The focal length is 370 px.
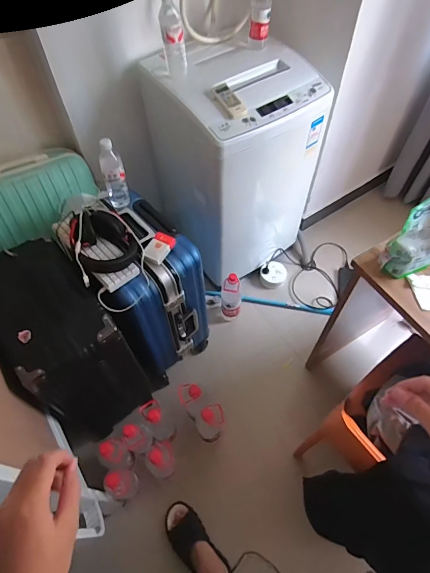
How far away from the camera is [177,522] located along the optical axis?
1.31m

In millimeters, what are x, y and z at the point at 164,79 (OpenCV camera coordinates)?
(-161, -660, 1172)

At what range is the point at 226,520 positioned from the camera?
1450 millimetres

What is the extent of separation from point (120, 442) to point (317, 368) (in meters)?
0.83

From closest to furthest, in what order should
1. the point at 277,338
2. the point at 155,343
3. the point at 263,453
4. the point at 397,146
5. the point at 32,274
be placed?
the point at 32,274, the point at 155,343, the point at 263,453, the point at 277,338, the point at 397,146

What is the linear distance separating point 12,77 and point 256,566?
170.4cm

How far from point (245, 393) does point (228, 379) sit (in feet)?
0.31

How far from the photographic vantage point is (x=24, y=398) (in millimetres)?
977

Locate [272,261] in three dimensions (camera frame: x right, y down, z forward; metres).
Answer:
(0.288, -0.128, 1.878)

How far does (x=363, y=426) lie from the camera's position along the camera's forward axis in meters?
0.88

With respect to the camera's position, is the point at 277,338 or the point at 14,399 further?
the point at 277,338

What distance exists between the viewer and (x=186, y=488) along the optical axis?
1.47 m

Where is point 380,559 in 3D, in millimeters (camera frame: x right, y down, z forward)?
(407, 675, 938)

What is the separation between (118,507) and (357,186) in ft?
6.21

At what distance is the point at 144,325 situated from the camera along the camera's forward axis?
1147mm

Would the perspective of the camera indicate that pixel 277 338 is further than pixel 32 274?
Yes

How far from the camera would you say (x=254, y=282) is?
1.89 metres

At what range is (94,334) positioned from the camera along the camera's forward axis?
97.4 centimetres

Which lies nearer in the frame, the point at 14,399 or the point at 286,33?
the point at 14,399

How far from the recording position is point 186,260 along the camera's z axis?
111.8 cm

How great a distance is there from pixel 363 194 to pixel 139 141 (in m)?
1.32

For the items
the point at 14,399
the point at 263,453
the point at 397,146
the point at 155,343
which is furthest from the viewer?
the point at 397,146

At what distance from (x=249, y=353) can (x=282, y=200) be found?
2.613ft
